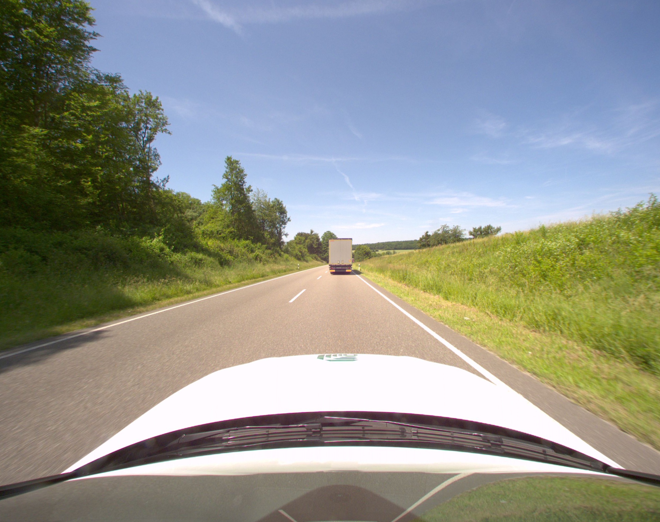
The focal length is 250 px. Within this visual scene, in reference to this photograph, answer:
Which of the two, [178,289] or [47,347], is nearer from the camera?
[47,347]

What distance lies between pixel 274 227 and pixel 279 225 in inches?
332

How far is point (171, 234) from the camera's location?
24984 millimetres

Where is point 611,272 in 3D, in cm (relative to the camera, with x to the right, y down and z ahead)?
(722, 30, 629)

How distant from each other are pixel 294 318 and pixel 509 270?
9.84 m

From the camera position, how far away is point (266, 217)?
62.1m

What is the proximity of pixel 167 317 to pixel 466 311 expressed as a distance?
28.4 feet

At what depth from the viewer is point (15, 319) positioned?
20.8 ft

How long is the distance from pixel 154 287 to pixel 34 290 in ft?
11.1

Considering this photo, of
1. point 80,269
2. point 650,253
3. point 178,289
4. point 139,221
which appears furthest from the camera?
point 139,221

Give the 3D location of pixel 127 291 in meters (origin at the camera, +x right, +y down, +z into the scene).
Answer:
(-8.65, 1.29, 10.82)

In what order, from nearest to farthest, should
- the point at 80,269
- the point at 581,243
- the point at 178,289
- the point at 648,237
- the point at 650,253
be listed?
the point at 650,253
the point at 648,237
the point at 581,243
the point at 80,269
the point at 178,289

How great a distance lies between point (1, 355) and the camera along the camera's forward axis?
430 centimetres

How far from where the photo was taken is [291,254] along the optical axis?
6704cm

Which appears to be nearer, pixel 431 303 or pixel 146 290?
pixel 431 303

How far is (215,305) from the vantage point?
29.4 feet

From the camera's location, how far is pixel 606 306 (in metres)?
4.26

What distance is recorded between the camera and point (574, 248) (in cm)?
939

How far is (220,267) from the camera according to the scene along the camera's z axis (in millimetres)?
22641

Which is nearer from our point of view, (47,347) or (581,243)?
(47,347)

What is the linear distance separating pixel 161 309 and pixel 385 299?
7691 mm

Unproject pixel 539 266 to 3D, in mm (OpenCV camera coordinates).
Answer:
(7584, 198, 8896)

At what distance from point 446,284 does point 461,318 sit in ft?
12.7
